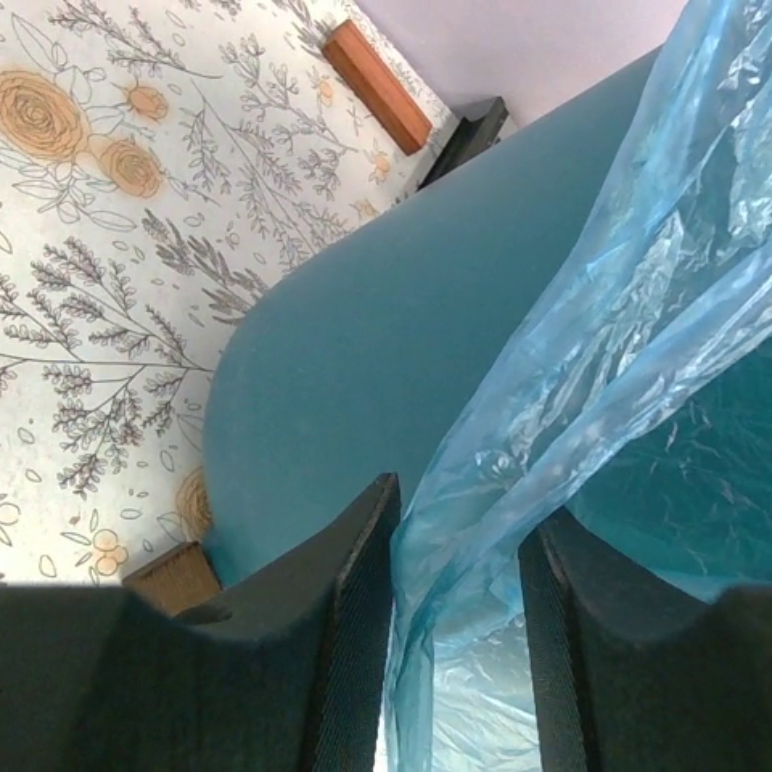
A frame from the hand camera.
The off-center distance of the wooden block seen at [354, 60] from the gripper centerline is 73mm to the left.
